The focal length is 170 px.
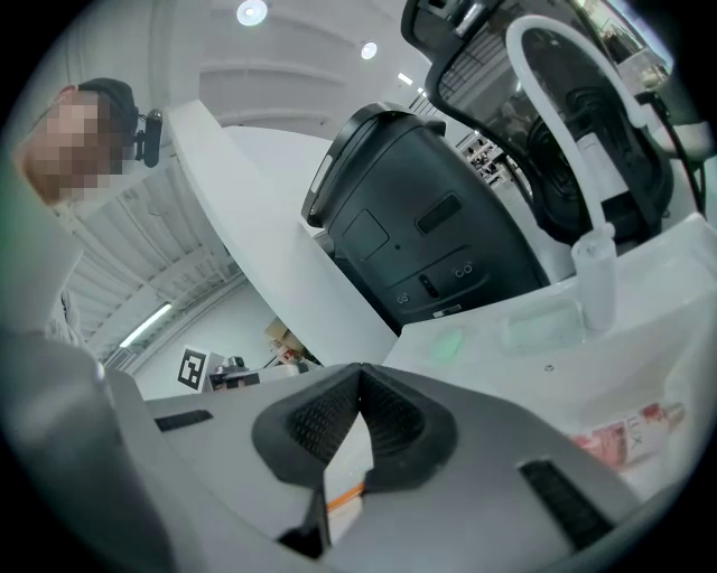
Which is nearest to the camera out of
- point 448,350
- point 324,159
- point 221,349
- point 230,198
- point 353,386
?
point 353,386

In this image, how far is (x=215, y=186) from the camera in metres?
0.454

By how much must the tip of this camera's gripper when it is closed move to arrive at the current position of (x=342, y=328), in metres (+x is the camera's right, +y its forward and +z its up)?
(-0.053, 0.434, -0.093)

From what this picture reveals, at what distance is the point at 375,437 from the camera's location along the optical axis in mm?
87

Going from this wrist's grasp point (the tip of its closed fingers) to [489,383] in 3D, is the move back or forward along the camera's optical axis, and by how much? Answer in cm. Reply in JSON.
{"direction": "forward", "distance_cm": 12.8}

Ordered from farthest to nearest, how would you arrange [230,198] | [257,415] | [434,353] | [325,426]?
[230,198] > [434,353] > [325,426] > [257,415]

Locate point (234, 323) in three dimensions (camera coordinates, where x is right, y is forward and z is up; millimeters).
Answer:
(-2695, 3095, -861)

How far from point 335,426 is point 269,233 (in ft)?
1.913

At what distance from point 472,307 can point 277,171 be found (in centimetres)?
223.4

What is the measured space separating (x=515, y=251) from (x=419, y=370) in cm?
37.5

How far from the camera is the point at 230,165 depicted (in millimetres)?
504

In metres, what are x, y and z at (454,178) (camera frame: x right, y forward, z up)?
(0.218, 0.327, 0.246)

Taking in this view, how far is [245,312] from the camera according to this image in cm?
329.2

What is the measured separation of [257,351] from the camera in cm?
306.2

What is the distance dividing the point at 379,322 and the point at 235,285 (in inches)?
155.71

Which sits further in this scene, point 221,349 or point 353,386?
point 221,349

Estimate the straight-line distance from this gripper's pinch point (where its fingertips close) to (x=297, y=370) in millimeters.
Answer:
146

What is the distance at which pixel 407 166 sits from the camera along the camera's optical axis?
358mm

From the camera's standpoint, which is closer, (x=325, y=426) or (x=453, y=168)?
(x=325, y=426)

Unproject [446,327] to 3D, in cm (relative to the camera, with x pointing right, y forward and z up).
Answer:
(19.3, 35.0, -9.8)

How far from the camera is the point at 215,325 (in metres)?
2.912

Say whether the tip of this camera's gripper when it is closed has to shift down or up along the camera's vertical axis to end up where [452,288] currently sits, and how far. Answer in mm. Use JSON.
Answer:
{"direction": "up", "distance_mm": 41}

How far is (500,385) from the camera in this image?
21.8cm

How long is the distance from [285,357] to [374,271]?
622 millimetres

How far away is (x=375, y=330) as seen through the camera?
1.963 ft

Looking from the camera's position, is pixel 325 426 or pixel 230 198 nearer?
pixel 325 426

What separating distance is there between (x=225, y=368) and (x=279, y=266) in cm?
35.7
